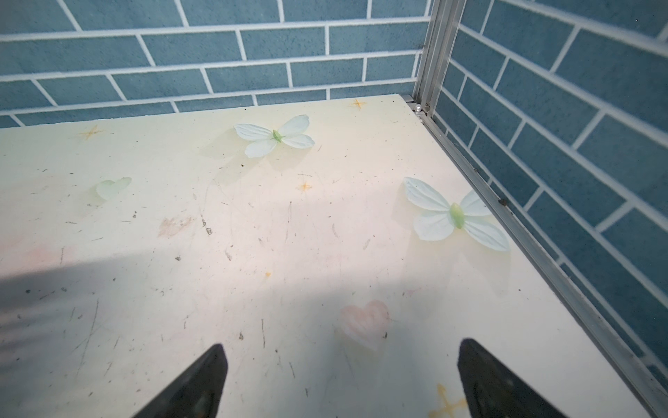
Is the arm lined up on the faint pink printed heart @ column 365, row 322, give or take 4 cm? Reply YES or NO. NO
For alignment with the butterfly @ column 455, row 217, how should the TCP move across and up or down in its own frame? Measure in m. 0.119 to the right, then 0.021 down
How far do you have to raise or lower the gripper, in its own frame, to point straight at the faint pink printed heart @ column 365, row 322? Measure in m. 0.055 down
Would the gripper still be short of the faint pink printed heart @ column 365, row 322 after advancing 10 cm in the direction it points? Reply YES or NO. NO
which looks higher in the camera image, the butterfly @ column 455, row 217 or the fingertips the butterfly @ column 455, row 217
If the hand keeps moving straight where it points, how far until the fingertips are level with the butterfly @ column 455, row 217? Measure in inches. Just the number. 5.9
